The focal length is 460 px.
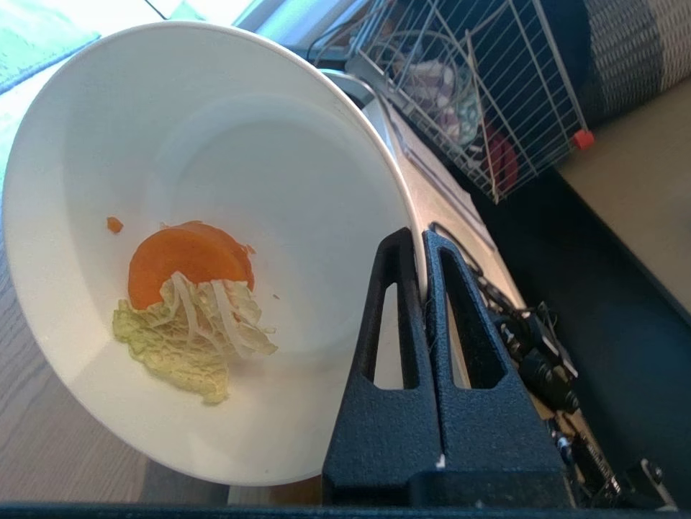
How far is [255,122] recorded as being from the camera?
146 mm

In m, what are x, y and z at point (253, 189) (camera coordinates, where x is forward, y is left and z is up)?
(0.159, 0.031, 0.024)

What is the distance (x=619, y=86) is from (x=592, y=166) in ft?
0.517

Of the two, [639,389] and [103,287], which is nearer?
[103,287]

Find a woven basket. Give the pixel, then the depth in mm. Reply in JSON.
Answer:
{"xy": [659, 50], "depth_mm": 786}

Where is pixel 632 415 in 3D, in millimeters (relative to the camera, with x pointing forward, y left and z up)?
(693, -456, -248)

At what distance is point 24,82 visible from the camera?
644 mm

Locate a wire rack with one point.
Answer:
(487, 86)

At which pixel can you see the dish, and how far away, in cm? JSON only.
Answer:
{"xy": [302, 212], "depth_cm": 15.6}

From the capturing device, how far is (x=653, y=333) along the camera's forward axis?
725mm

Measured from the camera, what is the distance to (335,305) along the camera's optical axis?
6.25 inches

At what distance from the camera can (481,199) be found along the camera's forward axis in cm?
108.9

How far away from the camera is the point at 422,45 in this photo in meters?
0.819

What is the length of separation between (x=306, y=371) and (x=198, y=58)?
10.2cm

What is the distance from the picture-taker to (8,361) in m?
0.408

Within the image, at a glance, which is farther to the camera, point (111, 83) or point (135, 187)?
point (135, 187)

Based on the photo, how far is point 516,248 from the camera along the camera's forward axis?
100.3 cm

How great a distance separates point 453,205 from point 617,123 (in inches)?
17.55

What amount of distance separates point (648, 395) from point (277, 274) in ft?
2.500

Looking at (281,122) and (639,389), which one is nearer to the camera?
(281,122)
